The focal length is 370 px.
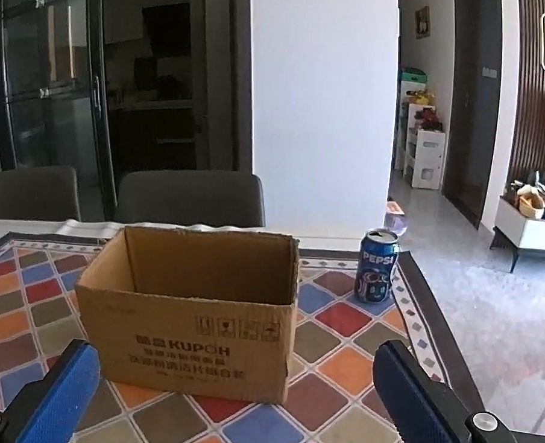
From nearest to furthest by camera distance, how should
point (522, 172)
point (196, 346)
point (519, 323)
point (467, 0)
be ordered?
point (196, 346) < point (519, 323) < point (522, 172) < point (467, 0)

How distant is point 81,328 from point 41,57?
1698 millimetres

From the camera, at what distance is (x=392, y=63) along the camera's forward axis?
136.4cm

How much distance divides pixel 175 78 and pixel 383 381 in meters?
3.07

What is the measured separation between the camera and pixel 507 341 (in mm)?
1483

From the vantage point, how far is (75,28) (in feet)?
4.78

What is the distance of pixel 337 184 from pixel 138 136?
7.192 feet

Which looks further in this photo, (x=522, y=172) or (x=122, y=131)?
(x=122, y=131)

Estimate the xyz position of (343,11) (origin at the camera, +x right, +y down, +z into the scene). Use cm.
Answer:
(29.7, -83.0, 129.1)

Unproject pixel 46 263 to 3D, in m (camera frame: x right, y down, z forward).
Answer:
(-0.464, 0.084, 0.661)

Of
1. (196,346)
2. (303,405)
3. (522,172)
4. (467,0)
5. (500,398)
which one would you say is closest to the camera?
(196,346)

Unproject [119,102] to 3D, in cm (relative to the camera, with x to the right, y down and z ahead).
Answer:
(-129.2, -103.0, 288.0)

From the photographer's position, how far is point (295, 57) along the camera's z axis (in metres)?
1.37

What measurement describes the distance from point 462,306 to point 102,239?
1.76 metres

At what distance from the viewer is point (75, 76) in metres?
1.56

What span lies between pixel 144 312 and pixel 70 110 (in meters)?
1.70

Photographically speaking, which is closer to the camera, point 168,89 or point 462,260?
point 462,260

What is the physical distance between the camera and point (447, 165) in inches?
132.97

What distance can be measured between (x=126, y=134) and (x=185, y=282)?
297.8 cm

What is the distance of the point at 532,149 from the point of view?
2103 millimetres

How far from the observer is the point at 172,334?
1.154 feet

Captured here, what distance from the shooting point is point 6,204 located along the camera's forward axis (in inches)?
36.79

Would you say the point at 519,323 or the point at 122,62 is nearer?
the point at 519,323
